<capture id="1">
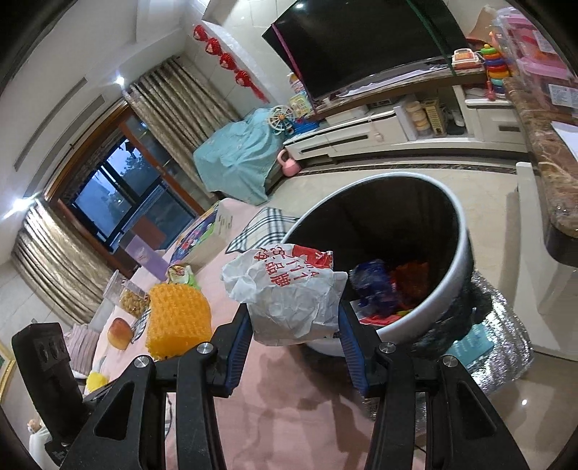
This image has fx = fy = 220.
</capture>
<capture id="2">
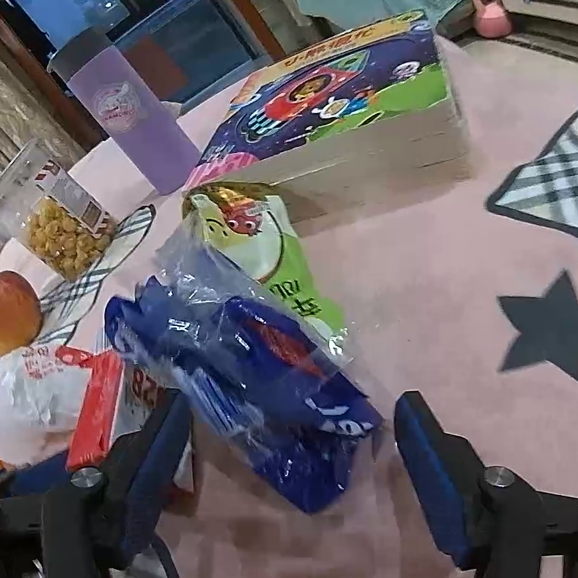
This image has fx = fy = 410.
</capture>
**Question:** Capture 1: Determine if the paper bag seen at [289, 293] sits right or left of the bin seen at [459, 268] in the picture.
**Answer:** Left

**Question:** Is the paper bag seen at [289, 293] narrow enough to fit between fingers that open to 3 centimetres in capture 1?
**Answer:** No

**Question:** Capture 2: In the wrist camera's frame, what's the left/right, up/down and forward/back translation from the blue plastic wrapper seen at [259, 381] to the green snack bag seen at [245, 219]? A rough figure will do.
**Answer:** Left 1 centimetre; up 6 centimetres; forward 8 centimetres

